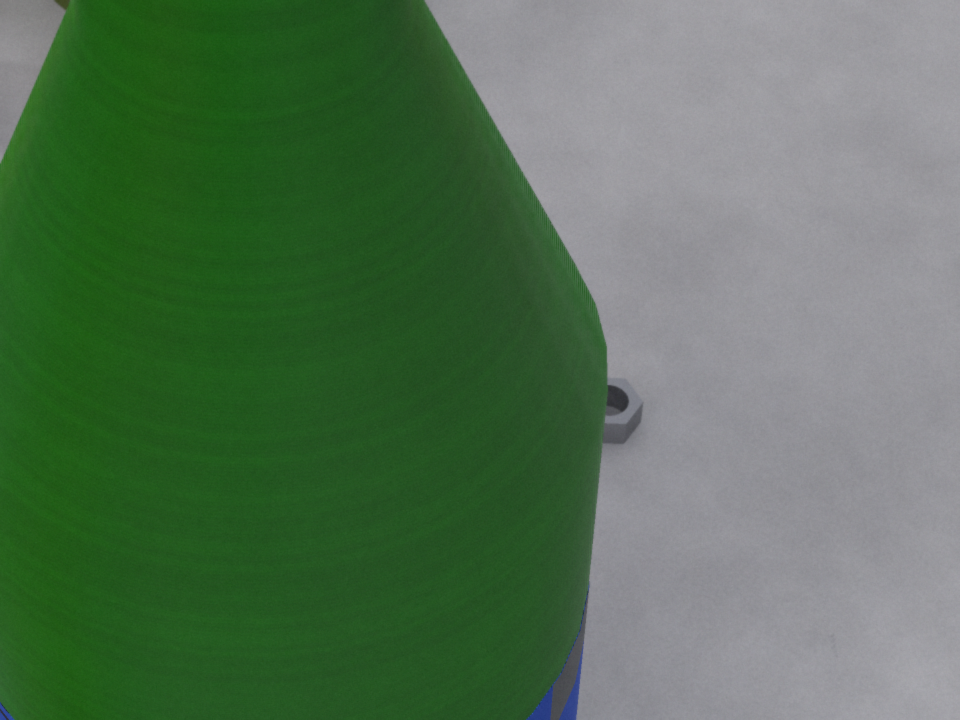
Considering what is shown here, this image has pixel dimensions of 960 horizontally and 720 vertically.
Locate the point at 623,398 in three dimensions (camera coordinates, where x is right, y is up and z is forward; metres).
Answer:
(0.030, -0.008, 0.502)

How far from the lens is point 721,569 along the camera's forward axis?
478 mm

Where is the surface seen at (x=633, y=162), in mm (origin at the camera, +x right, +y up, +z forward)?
(36, 47, 558)

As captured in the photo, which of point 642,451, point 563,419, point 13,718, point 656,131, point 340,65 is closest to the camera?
point 340,65

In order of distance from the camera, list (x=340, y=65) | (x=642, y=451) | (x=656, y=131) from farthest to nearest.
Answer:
(x=656, y=131) → (x=642, y=451) → (x=340, y=65)

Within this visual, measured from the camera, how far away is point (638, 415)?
0.50 meters

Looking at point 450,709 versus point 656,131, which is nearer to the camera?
point 450,709

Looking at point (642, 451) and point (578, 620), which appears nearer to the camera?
point (578, 620)

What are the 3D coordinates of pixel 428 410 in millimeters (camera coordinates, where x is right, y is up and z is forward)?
(-5, -5, 233)

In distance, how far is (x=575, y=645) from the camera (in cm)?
28.2

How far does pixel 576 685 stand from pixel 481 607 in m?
0.05

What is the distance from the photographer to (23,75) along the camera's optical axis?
573mm

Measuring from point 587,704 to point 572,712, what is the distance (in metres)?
0.16

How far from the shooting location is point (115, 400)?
229mm

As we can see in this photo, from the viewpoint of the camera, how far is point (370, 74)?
0.716ft

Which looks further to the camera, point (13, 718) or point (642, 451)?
point (642, 451)

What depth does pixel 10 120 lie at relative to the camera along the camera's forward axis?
56.2 cm

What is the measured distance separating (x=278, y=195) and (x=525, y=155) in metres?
0.34

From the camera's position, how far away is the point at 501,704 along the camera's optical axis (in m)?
0.27

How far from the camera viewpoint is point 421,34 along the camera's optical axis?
0.23 meters

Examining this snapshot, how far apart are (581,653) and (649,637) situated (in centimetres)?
17.4

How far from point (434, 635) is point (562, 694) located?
4.2cm

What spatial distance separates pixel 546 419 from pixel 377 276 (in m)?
0.03
